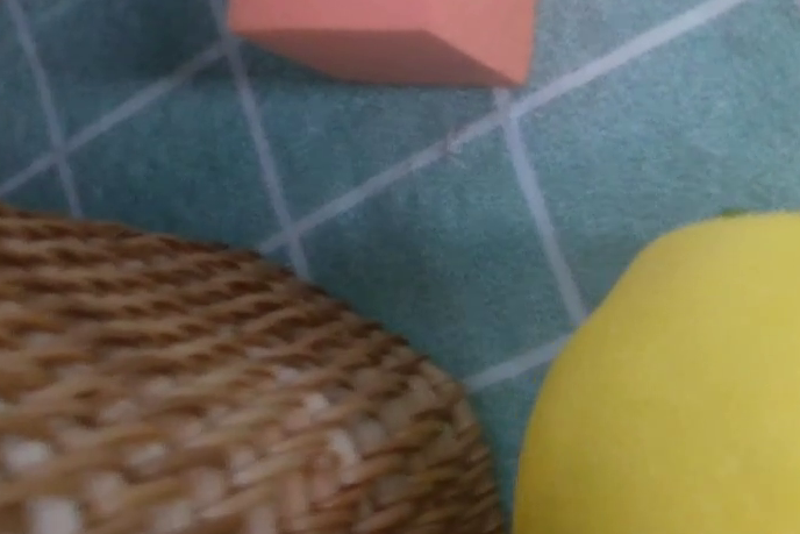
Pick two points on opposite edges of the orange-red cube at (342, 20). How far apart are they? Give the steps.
Actual span ~ 5.1 cm
Opposite edges: (227, 20), (534, 20)
Span in pixels = 534 - 227 = 307 px
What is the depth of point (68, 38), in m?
0.229
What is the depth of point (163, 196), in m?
0.215
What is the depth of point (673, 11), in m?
0.170
